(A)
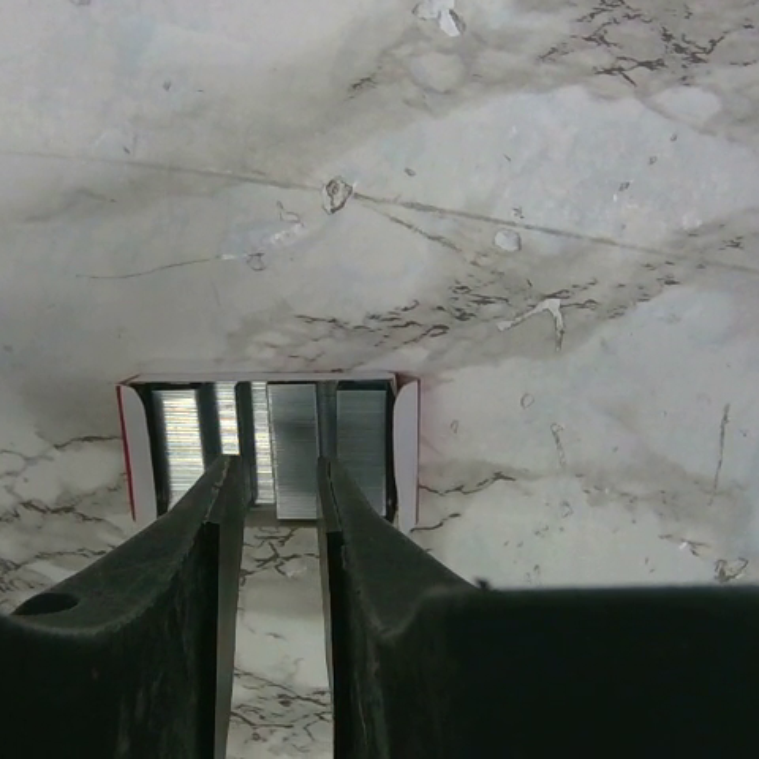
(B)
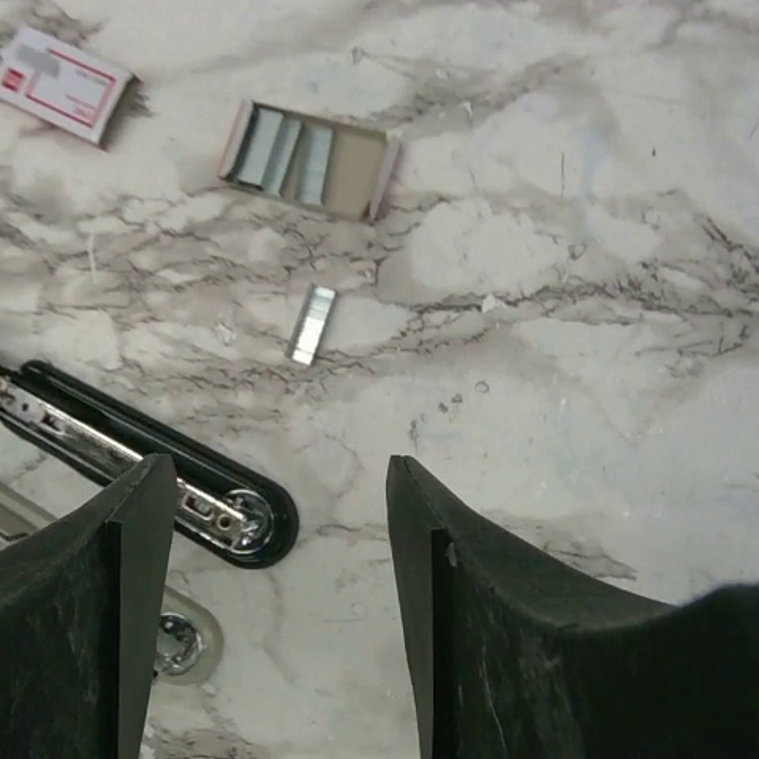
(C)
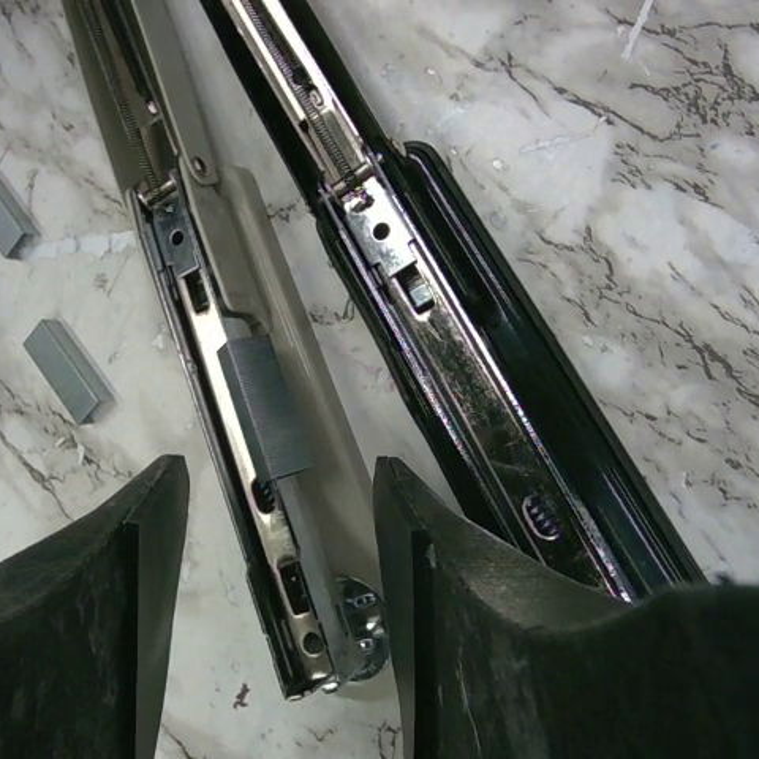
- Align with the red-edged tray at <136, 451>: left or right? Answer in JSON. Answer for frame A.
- {"answer": "left"}
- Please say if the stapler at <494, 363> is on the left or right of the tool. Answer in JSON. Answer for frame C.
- {"answer": "right"}
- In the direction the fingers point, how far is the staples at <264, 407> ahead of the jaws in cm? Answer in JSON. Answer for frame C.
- {"answer_cm": 2.3}
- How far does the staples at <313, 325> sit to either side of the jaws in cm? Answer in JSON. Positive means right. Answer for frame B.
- {"right_cm": 0.8}
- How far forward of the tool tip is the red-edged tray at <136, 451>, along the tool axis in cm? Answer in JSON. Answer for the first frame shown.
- {"answer_cm": 2.1}
